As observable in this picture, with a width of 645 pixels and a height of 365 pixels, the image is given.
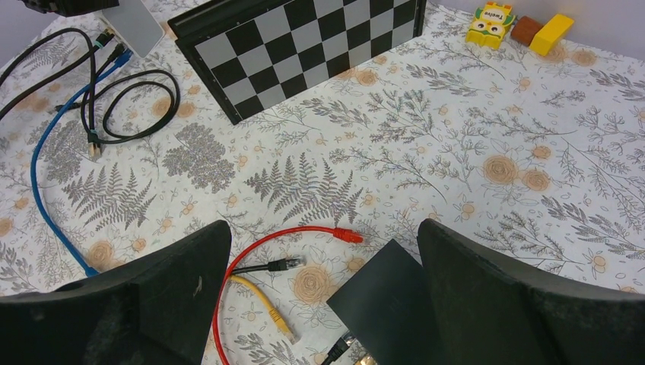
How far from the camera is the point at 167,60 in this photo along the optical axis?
1.836 feet

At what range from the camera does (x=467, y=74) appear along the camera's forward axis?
0.459 meters

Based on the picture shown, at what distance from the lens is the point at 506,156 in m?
0.403

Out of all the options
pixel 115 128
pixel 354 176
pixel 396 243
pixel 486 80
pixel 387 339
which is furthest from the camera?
pixel 115 128

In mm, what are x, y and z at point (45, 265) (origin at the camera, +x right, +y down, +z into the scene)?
(-377, 107, 438)

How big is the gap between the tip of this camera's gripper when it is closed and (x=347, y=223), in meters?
0.253

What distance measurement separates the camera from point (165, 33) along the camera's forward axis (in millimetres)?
589

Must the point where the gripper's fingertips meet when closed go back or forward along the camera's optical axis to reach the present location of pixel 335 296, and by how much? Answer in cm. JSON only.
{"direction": "forward", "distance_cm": 19.7}

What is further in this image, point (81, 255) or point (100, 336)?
point (81, 255)

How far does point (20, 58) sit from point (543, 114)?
879 mm

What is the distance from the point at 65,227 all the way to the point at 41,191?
0.278ft

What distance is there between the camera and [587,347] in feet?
0.183

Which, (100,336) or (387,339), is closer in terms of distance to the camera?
(100,336)

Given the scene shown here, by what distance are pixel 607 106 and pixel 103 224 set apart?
0.679 metres

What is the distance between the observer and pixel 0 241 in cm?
46.3

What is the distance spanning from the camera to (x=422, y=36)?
19.58 inches

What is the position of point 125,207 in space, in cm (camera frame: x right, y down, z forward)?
(-27.8, 3.0, 45.5)

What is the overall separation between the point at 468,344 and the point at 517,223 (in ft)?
1.060

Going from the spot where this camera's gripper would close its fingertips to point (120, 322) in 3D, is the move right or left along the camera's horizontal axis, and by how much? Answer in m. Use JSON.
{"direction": "left", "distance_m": 0.043}

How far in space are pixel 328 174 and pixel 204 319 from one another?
1.056 ft

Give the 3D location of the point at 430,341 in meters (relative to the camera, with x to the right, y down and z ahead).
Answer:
(0.102, 0.151, 0.317)

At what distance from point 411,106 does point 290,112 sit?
0.561ft

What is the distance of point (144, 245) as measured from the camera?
0.429 metres

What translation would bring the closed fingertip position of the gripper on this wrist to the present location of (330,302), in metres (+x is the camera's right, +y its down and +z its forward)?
(0.006, 0.104, 0.196)

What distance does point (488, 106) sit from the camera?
0.434 meters

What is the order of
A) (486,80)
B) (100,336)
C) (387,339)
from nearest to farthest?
(100,336)
(387,339)
(486,80)

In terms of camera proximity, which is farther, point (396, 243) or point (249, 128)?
point (249, 128)
